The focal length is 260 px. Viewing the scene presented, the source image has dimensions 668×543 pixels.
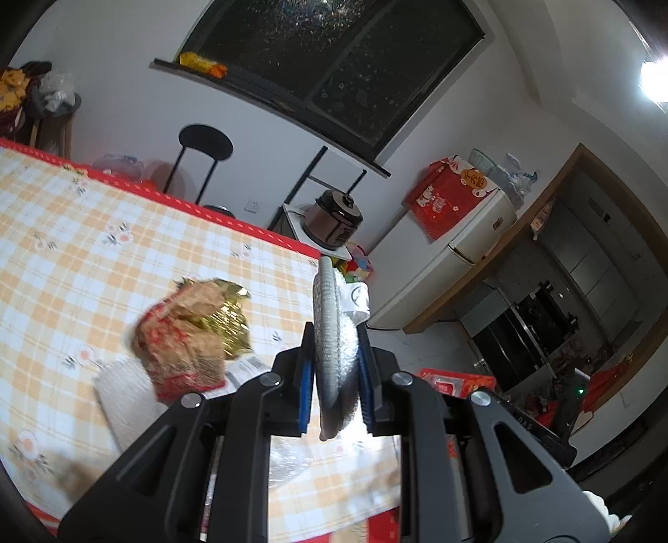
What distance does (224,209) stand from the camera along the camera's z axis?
1.410 metres

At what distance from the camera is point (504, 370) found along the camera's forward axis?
2.553m

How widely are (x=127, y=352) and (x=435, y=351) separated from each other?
2.540 metres

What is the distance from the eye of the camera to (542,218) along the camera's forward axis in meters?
1.513

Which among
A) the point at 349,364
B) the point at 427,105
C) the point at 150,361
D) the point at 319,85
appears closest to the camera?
the point at 349,364

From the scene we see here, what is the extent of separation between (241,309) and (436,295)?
1.809m

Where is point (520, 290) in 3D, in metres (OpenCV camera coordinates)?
(2.594, 0.319, 2.901)

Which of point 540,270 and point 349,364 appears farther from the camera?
point 540,270

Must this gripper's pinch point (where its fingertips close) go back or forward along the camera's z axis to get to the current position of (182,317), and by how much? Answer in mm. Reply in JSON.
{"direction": "forward", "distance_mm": 152}

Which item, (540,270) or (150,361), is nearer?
(150,361)

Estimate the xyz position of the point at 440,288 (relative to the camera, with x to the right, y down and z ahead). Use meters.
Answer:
(0.813, 0.156, 1.853)

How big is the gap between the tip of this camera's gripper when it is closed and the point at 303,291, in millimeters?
436

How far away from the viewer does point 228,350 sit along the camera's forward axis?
33.3cm

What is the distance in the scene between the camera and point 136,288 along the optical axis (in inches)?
12.11

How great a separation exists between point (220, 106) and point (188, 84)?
211mm

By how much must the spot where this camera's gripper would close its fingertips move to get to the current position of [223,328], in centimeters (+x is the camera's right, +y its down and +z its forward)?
(-16.5, 5.5, 22.1)

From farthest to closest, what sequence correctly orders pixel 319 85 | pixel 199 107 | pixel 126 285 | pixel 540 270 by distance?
pixel 540 270, pixel 319 85, pixel 199 107, pixel 126 285

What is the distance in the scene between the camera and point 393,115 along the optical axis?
1.496m

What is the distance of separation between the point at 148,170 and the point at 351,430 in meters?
1.421

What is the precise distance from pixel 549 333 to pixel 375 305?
269.5 cm

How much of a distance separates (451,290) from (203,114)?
81.46 inches

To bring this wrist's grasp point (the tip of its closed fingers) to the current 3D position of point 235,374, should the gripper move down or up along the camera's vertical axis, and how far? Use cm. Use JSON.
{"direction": "down", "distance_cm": 10.6}

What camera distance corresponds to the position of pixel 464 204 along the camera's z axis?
146.5 cm

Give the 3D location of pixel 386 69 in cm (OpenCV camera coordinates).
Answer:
(31.9, -121.7, 121.4)

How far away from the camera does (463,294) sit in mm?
2055

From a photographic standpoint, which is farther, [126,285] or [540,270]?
[540,270]

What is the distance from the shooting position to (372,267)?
1969 millimetres
